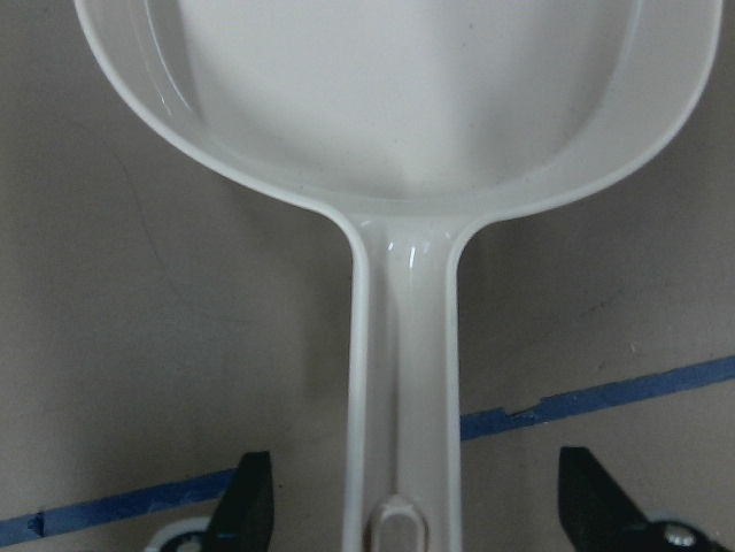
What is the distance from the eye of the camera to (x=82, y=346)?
20.6 centimetres

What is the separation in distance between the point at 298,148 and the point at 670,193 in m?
0.156

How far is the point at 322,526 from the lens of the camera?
8.35 inches

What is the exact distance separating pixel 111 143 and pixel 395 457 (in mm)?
160

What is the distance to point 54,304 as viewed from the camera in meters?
0.205

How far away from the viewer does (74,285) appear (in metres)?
0.206

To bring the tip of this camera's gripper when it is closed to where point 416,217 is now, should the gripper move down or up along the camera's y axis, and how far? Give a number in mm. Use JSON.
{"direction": "up", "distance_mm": 75}

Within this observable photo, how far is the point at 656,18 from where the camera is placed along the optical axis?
7.88 inches

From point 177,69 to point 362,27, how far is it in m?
0.074

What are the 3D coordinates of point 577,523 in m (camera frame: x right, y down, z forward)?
(0.053, 0.063, 0.136)

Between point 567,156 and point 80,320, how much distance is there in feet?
0.661

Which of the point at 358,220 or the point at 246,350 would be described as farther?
the point at 246,350

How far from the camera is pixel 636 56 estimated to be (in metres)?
0.204

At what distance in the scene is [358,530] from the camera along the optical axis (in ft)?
0.455

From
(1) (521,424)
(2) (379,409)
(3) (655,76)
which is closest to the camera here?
(2) (379,409)

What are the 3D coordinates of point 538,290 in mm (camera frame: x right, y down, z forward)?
(69, 5, 219)

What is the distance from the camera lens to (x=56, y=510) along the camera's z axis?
20.4 centimetres

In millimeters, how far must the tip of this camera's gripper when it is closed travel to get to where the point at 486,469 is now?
70

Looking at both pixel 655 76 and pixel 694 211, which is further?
pixel 694 211

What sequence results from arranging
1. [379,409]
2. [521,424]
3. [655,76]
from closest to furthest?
[379,409] → [655,76] → [521,424]

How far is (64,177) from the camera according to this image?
0.206 m

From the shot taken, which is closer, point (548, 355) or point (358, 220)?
point (358, 220)

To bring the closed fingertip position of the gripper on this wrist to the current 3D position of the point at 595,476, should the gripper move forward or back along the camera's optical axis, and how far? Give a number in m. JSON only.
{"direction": "back", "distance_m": 0.031}

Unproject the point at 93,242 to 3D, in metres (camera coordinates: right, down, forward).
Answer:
(-0.107, -0.014, 0.206)

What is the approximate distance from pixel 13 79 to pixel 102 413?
0.437 ft

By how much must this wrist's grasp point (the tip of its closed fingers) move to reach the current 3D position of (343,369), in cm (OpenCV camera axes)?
(-2.3, -2.1, 5.3)

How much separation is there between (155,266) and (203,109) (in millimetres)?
63
